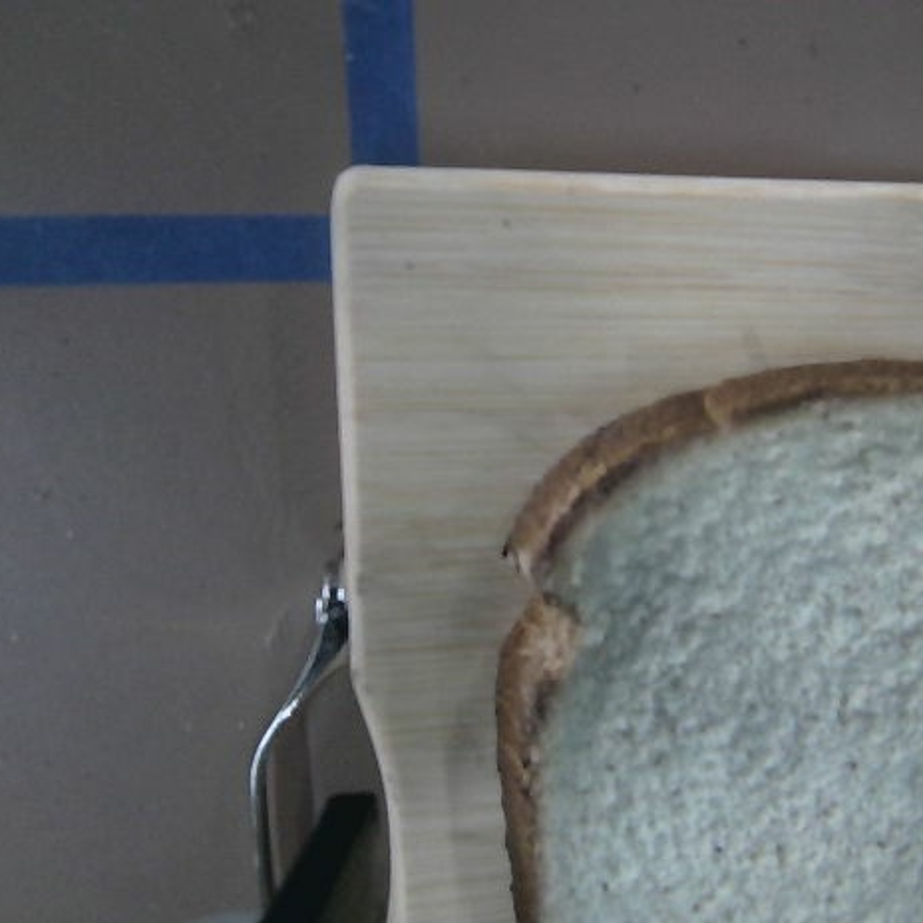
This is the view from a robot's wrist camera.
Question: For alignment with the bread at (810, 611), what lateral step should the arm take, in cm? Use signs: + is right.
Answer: 2.5

